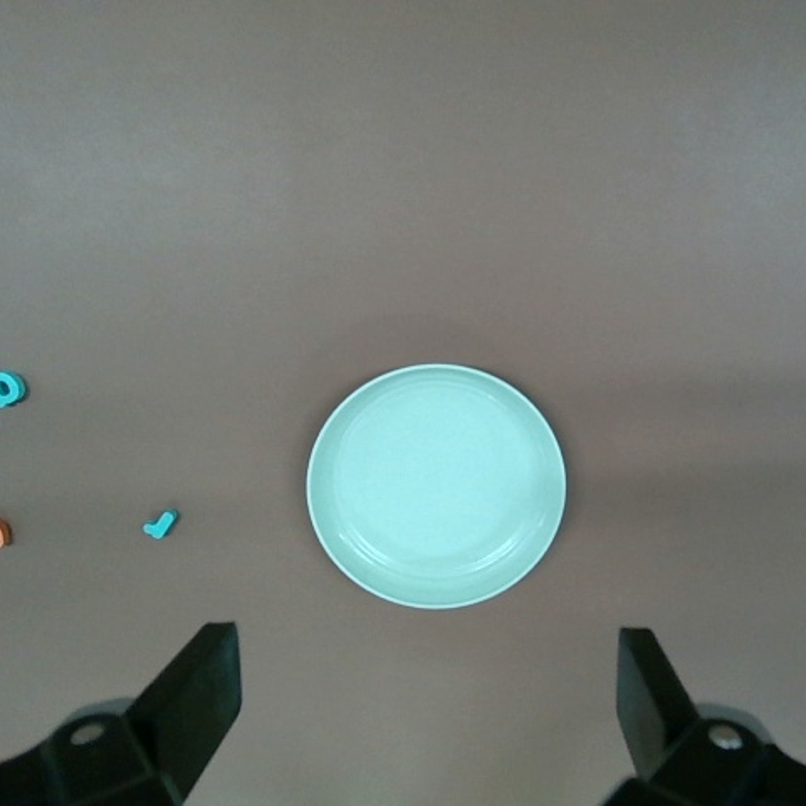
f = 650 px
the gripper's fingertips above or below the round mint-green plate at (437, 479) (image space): Below.
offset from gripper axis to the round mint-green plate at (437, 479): Left by 18 mm; down by 39 mm.
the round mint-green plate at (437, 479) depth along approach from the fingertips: 350 mm.
